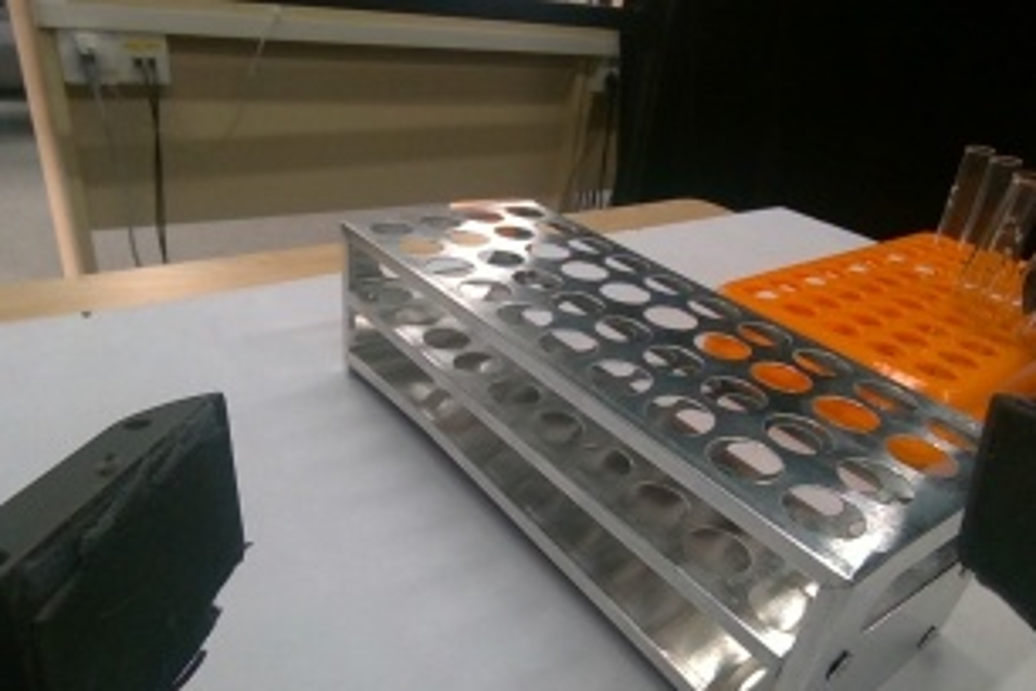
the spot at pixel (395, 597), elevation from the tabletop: 0.0 cm.
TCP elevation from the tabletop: 11.5 cm.
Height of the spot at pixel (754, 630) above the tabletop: 4.2 cm.
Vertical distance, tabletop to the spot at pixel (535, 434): 4.3 cm.
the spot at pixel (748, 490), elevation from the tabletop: 7.3 cm.
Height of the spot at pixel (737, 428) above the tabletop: 7.3 cm.
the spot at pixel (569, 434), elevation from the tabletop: 4.6 cm.
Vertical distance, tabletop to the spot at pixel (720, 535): 5.1 cm.
